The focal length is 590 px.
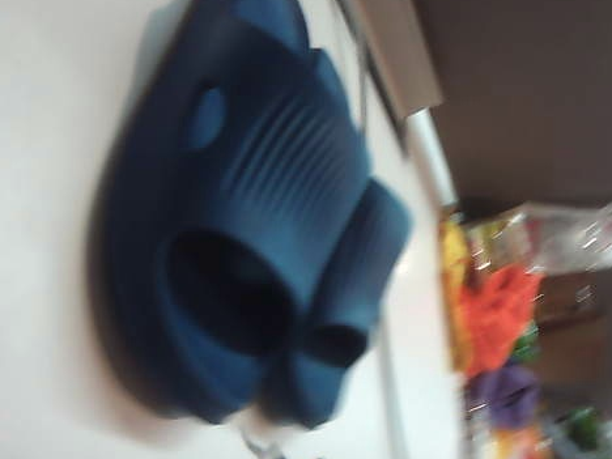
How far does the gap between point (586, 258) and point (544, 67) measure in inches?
15.62

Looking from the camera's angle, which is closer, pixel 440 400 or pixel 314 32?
pixel 314 32

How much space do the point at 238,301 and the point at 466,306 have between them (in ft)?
2.294

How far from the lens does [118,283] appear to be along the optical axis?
0.233 metres

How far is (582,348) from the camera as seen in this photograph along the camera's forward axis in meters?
1.302

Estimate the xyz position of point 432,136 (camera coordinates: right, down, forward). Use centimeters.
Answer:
(19.7, -14.5, 91.8)

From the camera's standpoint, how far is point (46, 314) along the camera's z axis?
21.5 centimetres

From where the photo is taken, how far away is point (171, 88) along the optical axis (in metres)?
0.275

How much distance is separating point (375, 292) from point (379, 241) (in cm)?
3.4

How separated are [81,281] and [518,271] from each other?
0.843m

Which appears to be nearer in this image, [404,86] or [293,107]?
[293,107]

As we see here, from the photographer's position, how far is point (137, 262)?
0.233m

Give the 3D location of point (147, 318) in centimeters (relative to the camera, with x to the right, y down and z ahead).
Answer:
(-6.0, 3.4, 23.2)

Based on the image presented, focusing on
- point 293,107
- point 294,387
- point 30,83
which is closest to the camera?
point 30,83

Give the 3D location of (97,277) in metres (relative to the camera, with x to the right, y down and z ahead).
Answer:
(-0.081, 0.019, 0.240)

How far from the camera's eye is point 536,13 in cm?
70.8

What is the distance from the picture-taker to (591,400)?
1816 mm

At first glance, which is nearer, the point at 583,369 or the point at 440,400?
the point at 440,400

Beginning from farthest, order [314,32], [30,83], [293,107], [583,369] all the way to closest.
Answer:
[583,369] > [314,32] > [293,107] > [30,83]

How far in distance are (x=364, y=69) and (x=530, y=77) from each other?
268 mm

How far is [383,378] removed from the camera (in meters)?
0.574

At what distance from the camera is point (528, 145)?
35.38 inches

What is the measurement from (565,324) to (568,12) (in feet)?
2.537
